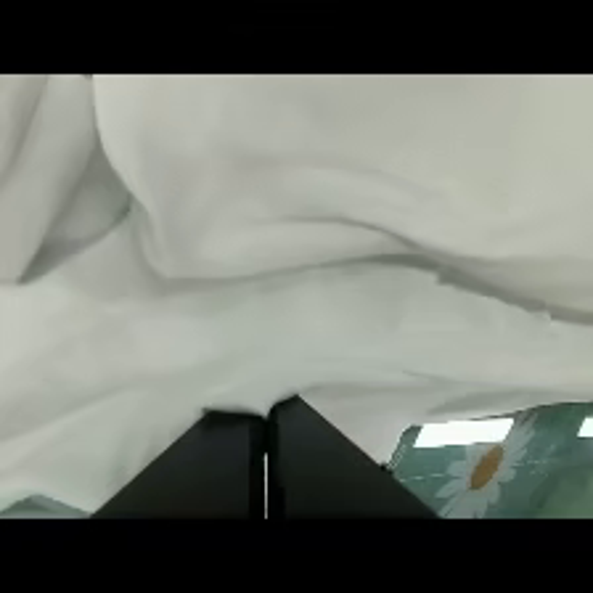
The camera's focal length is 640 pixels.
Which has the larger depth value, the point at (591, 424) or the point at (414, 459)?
the point at (591, 424)
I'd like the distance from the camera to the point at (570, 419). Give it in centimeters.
54.4 centimeters
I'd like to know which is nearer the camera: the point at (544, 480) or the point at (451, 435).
the point at (451, 435)
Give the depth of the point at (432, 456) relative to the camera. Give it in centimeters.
41.6 centimeters
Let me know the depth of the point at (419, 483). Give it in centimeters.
42.1 centimeters
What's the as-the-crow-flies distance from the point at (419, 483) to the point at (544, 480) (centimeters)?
20.1 centimeters
